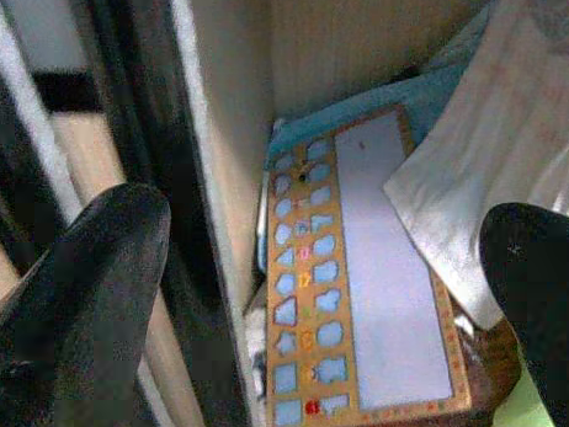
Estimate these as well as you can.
Tell me: the orange puzzle board located at [360, 282] or the spot at pixel [546, 185], which is nearer the camera?
the spot at pixel [546, 185]

How far does the camera sit from the spot at pixel [427, 350] (metres)?
0.475 meters

Need to know the nearer one: the spot at pixel [56, 268] or the spot at pixel [452, 224].
the spot at pixel [56, 268]

the spot at pixel [395, 311] further from lens than the spot at pixel [495, 252]
(yes/no)
yes

